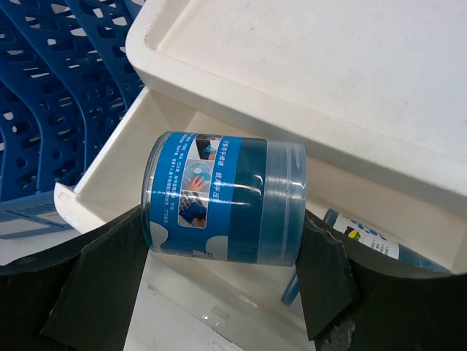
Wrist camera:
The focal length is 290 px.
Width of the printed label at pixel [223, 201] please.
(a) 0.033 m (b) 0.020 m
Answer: a
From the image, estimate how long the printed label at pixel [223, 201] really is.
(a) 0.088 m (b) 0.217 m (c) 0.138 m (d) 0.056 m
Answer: d
